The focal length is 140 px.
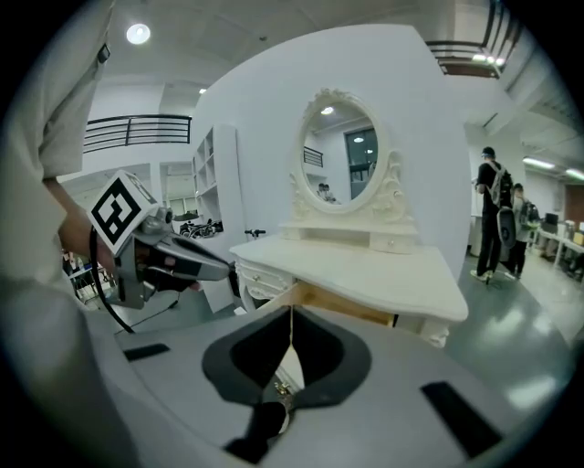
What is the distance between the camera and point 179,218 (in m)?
1.976

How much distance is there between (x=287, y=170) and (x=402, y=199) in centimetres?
70.9

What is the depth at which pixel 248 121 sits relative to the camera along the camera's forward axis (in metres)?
1.028

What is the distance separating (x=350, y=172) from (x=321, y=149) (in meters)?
0.225

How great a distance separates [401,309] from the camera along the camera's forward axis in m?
0.219

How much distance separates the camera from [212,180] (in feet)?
4.265

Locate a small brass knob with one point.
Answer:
(279, 390)

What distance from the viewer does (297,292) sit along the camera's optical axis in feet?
1.500

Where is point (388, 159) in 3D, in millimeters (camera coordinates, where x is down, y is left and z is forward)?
(-326, -401, 473)

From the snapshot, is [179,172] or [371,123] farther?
[179,172]

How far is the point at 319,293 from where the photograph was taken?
487mm

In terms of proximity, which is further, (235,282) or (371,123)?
(235,282)

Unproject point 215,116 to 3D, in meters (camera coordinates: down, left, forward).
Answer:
(-1.666, 1.089, 1.403)

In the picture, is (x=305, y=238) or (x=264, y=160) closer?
(x=305, y=238)

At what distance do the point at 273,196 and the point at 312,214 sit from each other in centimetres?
40.0

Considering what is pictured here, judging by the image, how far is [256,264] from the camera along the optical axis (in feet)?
1.945

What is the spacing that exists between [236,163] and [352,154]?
1.142 meters

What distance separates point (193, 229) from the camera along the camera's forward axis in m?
1.249
